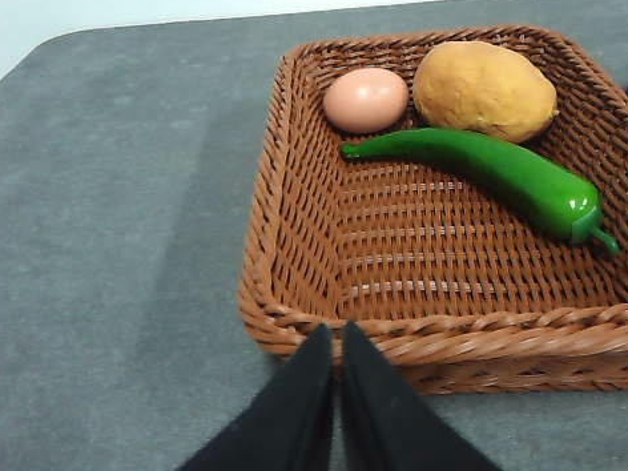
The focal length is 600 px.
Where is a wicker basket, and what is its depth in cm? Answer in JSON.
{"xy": [474, 301], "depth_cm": 27.9}
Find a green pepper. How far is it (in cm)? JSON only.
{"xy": [559, 201], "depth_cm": 29.2}
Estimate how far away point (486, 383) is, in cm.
23.7
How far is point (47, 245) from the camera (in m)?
0.350
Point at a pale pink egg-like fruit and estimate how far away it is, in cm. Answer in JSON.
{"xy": [367, 100], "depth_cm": 39.7}
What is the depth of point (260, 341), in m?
0.201
